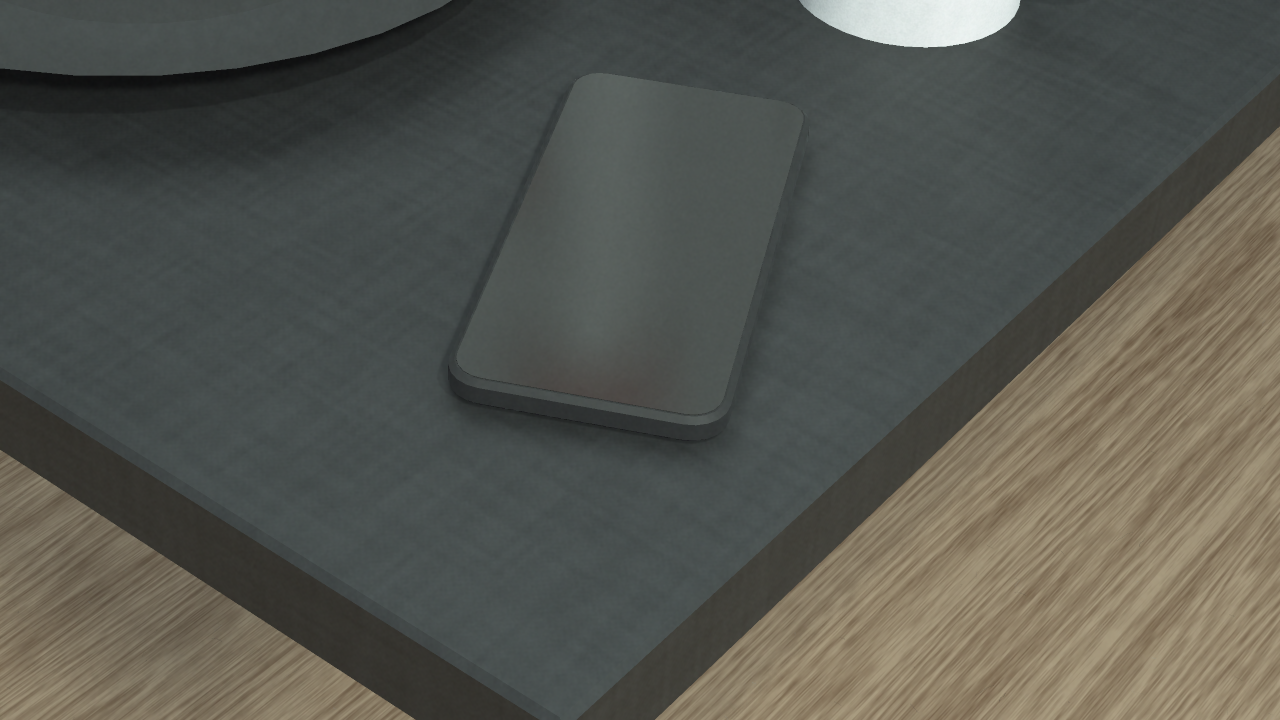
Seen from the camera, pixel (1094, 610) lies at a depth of 150.0 centimeters.
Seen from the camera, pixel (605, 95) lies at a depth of 68.5 centimeters.
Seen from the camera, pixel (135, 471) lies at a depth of 56.9 centimeters.
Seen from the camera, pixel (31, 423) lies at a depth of 59.0 centimeters.
